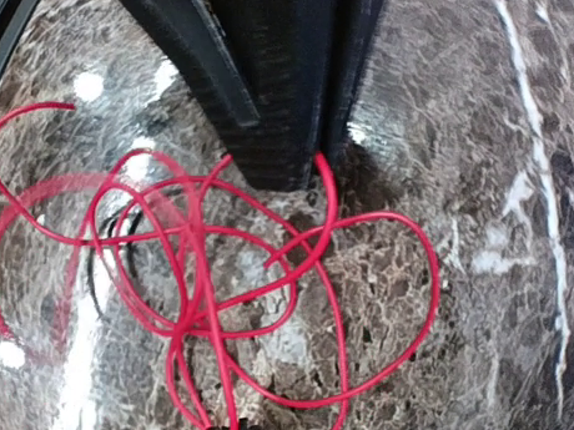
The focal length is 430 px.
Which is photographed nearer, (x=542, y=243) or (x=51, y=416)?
(x=51, y=416)

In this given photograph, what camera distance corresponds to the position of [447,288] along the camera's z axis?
0.440 feet

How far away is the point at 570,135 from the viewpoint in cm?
15.2

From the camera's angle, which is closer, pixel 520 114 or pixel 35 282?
pixel 35 282

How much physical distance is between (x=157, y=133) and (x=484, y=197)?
0.377ft

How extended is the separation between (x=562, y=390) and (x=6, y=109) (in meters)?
0.235

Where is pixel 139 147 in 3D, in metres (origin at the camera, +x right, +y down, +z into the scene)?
(-0.048, -0.023, 0.134)

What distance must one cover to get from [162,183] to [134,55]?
2.02 inches

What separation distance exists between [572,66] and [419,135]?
0.313ft

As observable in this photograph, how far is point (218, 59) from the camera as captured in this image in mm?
91

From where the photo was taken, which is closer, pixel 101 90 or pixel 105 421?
pixel 105 421

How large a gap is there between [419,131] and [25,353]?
0.506 ft

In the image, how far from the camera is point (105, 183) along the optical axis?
131mm

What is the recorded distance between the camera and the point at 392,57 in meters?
0.150

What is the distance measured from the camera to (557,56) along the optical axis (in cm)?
16.0

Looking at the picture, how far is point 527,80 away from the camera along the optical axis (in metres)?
0.155

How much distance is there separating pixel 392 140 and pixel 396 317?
59 mm

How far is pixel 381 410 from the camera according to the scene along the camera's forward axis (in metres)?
0.124

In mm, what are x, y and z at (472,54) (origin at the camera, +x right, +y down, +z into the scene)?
(76, -64, 154)

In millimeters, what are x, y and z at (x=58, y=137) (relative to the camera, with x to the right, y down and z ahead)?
(-79, -28, 132)

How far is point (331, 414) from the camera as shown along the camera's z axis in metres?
0.123
